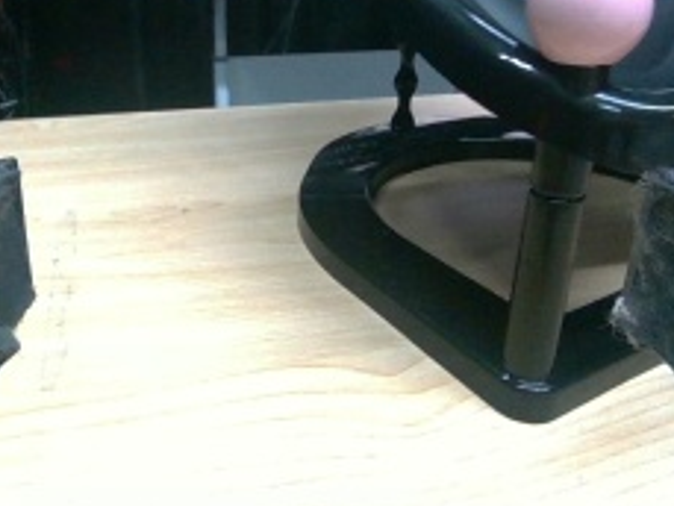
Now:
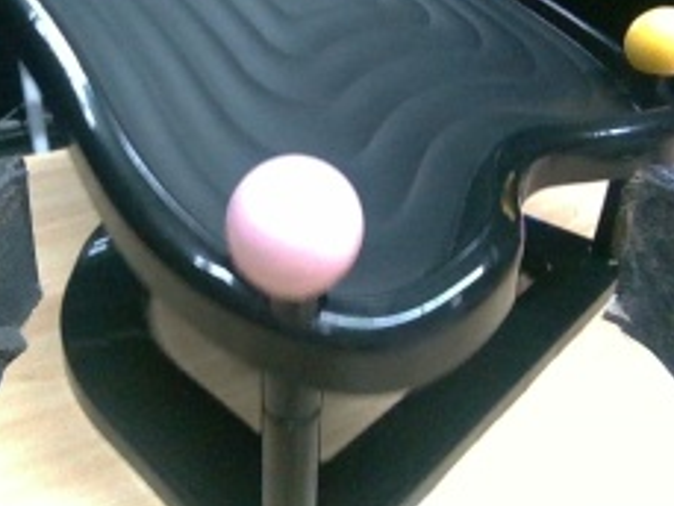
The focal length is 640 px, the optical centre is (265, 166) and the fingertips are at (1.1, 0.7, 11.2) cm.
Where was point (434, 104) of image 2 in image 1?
out of view
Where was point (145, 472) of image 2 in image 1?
[384, 307]
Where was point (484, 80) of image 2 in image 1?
out of view
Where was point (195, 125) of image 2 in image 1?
out of view
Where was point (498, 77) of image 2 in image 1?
out of view
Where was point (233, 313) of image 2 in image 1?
[528, 90]
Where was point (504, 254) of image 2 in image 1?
out of view
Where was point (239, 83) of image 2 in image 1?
out of view
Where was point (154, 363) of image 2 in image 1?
[389, 237]
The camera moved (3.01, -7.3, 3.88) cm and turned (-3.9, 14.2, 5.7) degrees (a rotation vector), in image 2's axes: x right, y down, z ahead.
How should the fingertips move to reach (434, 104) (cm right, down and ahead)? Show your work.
Same point in image 1: out of view, so can't triangulate
Depth ≈ 25.1 cm
Right of the camera = (x − centre x) × depth / focal length = (434 − 265) × 25.1 / 640 = 6.6 cm
Down from the camera = (y − centre y) × depth / focal length = (104 − 166) × 25.1 / 640 = -2.4 cm
Offset = (right, down, depth) − fingertips = (6.6, -2.4, 25.1) − (1.1, 0.7, 11.2) = (5.5, -3.1, 13.9) cm
Would closing now pinch that exact spot? no
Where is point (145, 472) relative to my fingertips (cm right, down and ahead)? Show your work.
Same point in image 1: (384, 307)
Lens distortion: small
With the camera's turn undone = (384, 307) rotated by (3.9, -14.2, -5.7) degrees = (235, 255)
Parallax in y = 255 − 472 = -217 px
Pixels from centre = 255 − 166 = 89 px
Depth = (focal length × move down − pixels from centre × move ahead) / parallax = (640 × (-7.3) − 89 × 3.88) / (-217) = (-4672 − 345.32) / (-217) = -5017.32 / (-217) = 23.1 cm
Right of the camera = (x − centre x) × depth / focal length = (145 − 265) × 23.1 / 640 = -4.3 cm
Down from the camera = (y − centre y) × depth / focal length = (472 − 166) × 23.1 / 640 = 11.0 cm
Offset = (right, down, depth) − fingertips = (-4.3, 11.0, 23.1) − (1.1, 0.7, 11.2) = (-5.4, 10.3, 11.9) cm
Would closing now pinch that exact spot? no
